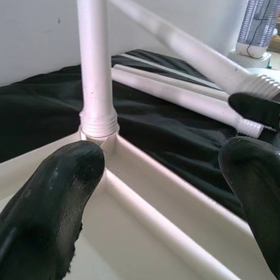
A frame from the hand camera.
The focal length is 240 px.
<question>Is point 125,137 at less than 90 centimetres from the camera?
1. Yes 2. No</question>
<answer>1. Yes</answer>
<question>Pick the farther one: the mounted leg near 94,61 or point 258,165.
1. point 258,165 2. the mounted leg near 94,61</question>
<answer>2. the mounted leg near 94,61</answer>
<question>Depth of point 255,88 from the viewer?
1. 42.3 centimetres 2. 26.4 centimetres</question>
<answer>2. 26.4 centimetres</answer>
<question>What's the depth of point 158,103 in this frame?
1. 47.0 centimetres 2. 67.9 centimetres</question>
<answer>1. 47.0 centimetres</answer>
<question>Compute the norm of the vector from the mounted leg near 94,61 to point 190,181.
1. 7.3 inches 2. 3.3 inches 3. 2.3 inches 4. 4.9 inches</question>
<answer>1. 7.3 inches</answer>
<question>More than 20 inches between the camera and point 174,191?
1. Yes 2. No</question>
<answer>2. No</answer>
